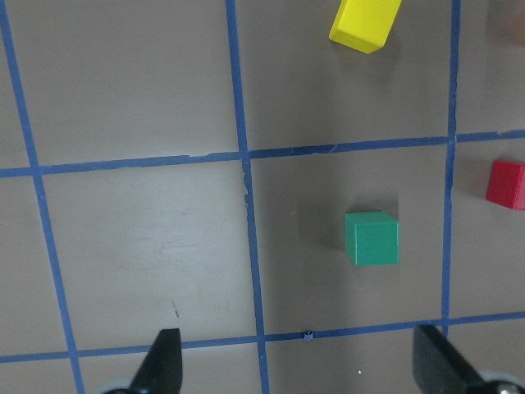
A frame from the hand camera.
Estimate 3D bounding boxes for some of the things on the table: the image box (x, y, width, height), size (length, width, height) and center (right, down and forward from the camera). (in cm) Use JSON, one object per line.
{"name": "green cube", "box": [345, 212, 54, 54], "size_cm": [5.2, 5.0, 5.0], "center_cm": [12.0, 4.4, 43.6]}

